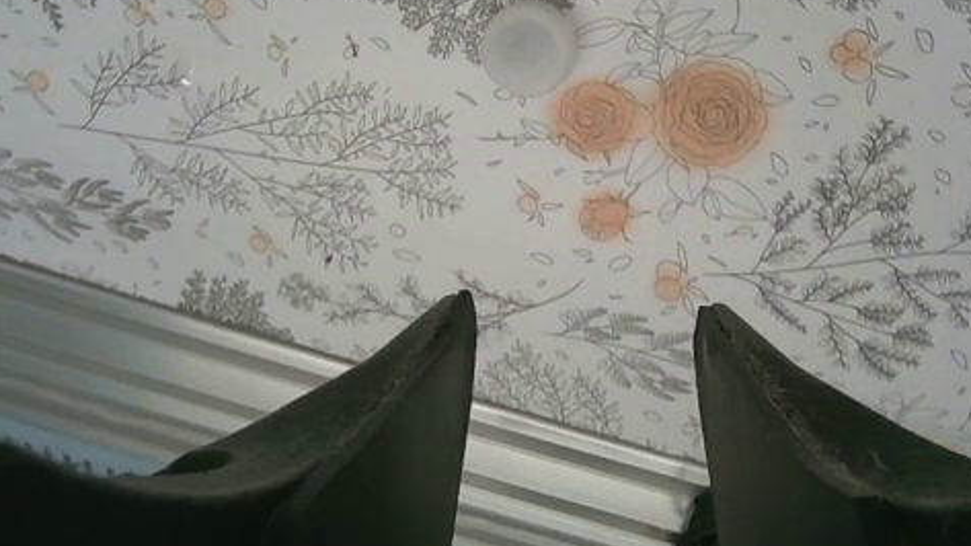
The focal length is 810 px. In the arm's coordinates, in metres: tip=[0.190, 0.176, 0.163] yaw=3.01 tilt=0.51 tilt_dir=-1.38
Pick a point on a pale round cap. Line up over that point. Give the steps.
Pale round cap: pixel (528, 50)
Where the gripper would land: (662, 106)
Offset right in the picture ~ -0.046 m
Offset up in the picture ~ 0.020 m
Picture right, in the arm's axes = (cos(yaw), sin(yaw)) = (cos(3.01), sin(3.01)) = (-0.991, 0.131)
Picture up, in the arm's axes = (-sin(yaw), cos(yaw)) = (-0.131, -0.991)
Move = offset right * picture right + offset up * picture up = -0.046 * (-0.991, 0.131) + 0.020 * (-0.131, -0.991) = (0.043, -0.026) m
New position = tip + move = (0.190, 0.176) + (0.043, -0.026) = (0.233, 0.150) m
Distance to move = sqrt(0.043**2 + (-0.026)**2) = 0.050 m
Lined up before moving (within 0.02 m)? 0.050 >= 0.02, so no
